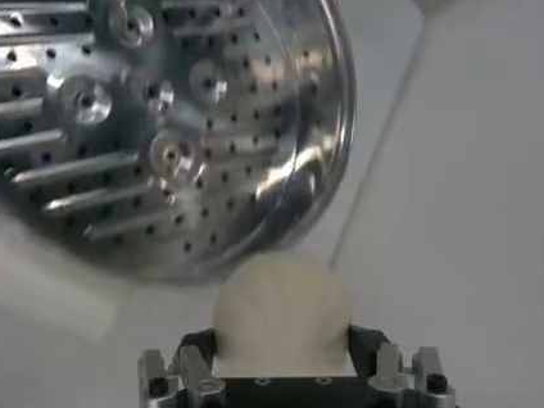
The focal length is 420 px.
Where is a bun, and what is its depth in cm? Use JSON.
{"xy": [281, 313], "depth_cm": 22.6}
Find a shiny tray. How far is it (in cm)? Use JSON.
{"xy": [126, 119], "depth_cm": 32.2}
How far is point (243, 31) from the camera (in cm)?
36.5
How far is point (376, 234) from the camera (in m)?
0.570
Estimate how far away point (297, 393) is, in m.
0.151
